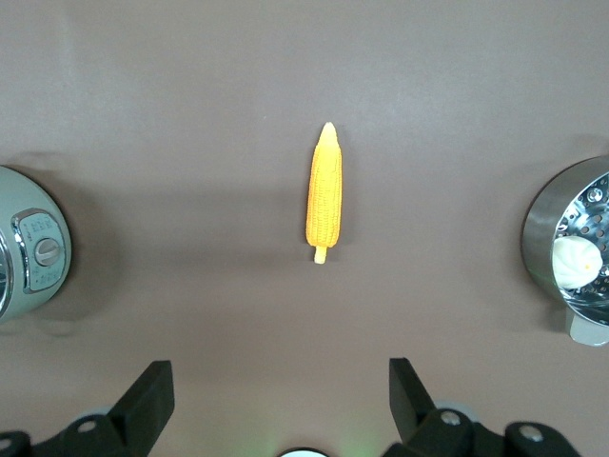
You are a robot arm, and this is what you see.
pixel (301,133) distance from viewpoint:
0.551 m.
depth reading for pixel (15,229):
0.497 m.
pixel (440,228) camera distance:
0.569 m.
